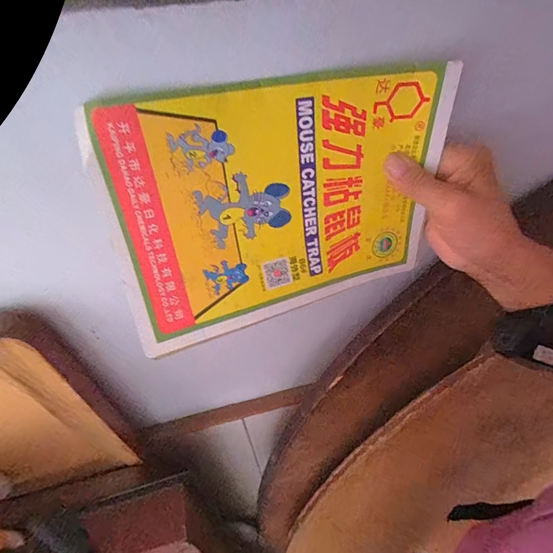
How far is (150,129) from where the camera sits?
0.215 meters

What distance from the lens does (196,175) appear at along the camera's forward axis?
0.778 ft

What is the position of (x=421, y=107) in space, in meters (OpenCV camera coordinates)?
(0.104, -0.121, 0.243)

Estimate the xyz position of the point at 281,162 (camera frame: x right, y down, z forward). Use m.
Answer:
(0.004, -0.084, 0.251)

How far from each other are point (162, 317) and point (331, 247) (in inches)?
5.92

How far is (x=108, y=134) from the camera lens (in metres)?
0.209

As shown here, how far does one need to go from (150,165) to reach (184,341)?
0.424 feet

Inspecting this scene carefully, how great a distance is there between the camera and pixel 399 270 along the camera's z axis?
0.332 meters

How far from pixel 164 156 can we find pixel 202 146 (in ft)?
0.085

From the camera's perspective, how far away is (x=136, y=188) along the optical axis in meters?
0.229

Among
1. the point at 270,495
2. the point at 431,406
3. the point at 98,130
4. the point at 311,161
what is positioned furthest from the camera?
the point at 270,495

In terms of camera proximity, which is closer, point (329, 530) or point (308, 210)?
point (308, 210)

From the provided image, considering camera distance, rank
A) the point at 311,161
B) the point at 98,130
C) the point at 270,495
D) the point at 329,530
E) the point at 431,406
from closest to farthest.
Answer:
the point at 98,130
the point at 311,161
the point at 431,406
the point at 270,495
the point at 329,530

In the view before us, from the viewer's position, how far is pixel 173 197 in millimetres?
239

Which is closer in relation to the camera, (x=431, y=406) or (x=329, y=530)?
(x=431, y=406)

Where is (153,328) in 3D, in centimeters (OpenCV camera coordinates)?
(-9.1, 3.8, 25.2)

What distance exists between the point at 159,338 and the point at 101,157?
13.0cm

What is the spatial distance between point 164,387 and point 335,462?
0.954 ft

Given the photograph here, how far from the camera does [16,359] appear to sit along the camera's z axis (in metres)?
0.285

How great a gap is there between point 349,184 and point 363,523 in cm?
77.4

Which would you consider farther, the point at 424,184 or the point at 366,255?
the point at 366,255

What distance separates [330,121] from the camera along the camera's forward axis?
24.4 centimetres

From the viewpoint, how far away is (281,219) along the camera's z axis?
0.887ft
